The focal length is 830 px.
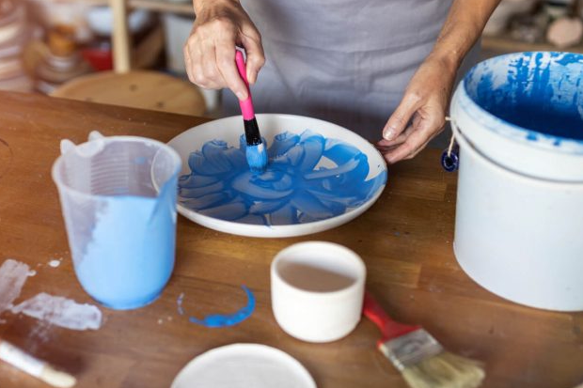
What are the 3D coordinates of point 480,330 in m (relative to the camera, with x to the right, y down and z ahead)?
(0.22, 0.16, 0.97)

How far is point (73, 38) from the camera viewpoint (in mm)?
3204

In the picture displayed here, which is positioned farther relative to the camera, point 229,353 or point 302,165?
point 302,165

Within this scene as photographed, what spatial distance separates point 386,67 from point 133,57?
1.66m

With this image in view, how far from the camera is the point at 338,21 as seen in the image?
160cm

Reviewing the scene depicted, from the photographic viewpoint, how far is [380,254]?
1.10 m

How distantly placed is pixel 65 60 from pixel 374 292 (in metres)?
2.32

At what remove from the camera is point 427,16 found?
1.61 meters

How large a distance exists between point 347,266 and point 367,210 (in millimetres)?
214

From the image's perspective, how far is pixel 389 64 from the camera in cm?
165

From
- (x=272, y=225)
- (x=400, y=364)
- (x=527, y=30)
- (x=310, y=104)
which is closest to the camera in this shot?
(x=400, y=364)

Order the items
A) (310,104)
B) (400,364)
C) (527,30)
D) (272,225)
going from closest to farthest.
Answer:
(400,364), (272,225), (310,104), (527,30)

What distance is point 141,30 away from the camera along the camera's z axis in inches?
127

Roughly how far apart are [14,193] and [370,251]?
1.73 ft

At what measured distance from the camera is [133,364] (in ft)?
3.00

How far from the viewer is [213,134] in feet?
4.33

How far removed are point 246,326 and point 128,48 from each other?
7.04 feet

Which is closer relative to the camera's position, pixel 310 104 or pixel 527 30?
pixel 310 104

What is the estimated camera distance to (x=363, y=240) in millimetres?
1121

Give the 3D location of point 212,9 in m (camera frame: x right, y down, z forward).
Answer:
(-0.12, -0.29, 1.29)

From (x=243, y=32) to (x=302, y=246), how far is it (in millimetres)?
412

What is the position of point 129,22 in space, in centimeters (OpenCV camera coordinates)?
(-59, -62, 297)
